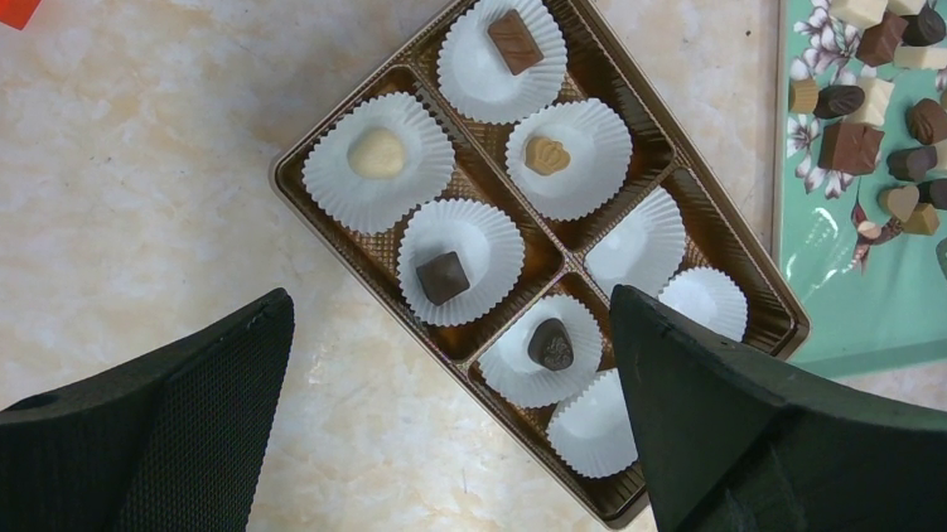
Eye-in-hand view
[request] In the camera image, with column numbers increasing leftward, does the brown square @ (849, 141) have a smaller or larger column number than the gripper?
[reply] Smaller.
[request] Seen through the back of a slide of this image, which side holds the brown square, right or left?
[reply] Left.
